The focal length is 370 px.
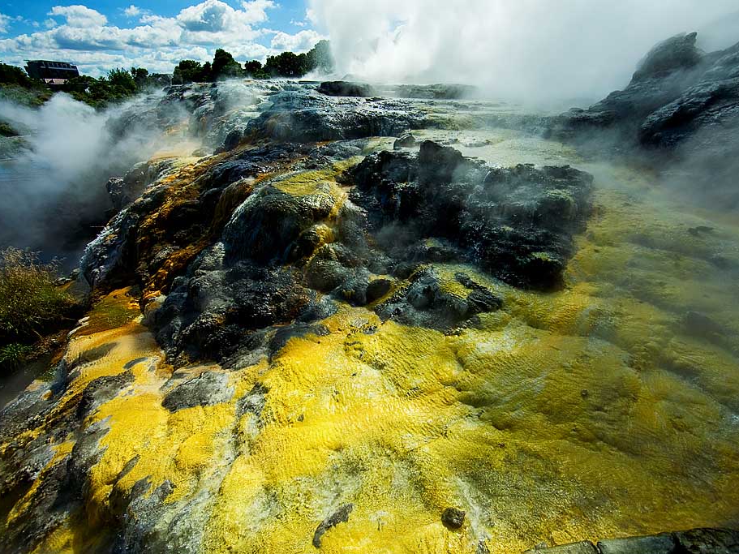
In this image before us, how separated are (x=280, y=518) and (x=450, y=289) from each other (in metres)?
3.61

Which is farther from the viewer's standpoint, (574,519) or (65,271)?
(65,271)

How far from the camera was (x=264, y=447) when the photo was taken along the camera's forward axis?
4050mm

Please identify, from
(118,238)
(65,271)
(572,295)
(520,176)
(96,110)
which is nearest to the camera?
(572,295)

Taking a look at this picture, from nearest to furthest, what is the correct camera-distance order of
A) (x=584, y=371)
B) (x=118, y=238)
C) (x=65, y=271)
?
(x=584, y=371) < (x=118, y=238) < (x=65, y=271)

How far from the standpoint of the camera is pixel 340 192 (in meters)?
8.24

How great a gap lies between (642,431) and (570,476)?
91cm

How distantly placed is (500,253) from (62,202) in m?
20.9

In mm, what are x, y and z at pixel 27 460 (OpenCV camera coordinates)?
(-4540, 2442, 5138)

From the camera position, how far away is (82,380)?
6216 mm

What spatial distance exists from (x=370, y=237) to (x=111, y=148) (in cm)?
2131

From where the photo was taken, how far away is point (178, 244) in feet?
31.7

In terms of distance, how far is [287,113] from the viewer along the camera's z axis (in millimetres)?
12816

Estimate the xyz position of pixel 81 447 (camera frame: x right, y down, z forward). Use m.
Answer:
(-3.45, 2.05, 4.61)

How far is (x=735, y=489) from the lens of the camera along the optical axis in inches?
115

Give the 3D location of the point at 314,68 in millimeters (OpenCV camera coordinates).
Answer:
(-5713, -21752, 39303)

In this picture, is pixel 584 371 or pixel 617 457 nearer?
pixel 617 457

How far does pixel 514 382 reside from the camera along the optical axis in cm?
423

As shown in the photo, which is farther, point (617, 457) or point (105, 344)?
point (105, 344)

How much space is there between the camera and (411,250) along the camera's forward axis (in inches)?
273

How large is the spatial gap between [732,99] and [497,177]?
18.3 feet

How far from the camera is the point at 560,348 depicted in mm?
4474

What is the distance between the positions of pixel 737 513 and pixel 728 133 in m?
7.78
